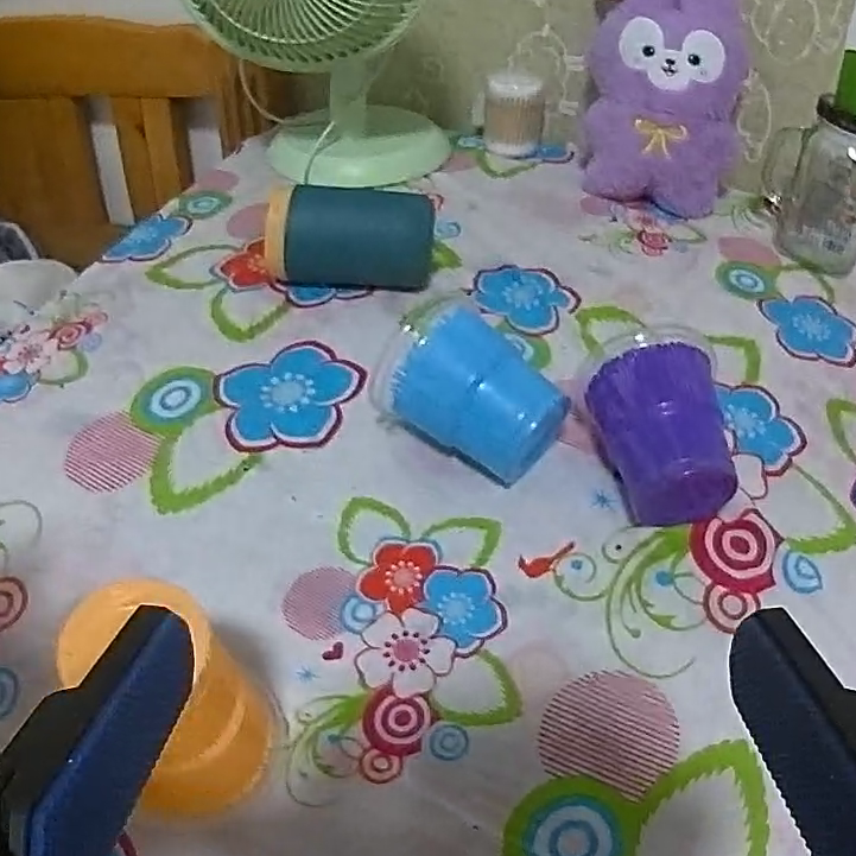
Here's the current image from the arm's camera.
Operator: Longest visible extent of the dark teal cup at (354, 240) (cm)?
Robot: 11.3 cm
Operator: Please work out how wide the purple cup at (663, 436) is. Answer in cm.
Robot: 6.5 cm
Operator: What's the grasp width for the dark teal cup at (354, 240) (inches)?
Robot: 2.7 in
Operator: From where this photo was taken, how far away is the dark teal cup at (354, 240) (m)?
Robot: 0.466 m
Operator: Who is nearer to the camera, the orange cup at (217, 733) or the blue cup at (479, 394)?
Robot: the orange cup
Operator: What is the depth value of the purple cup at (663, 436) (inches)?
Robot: 13.0 in
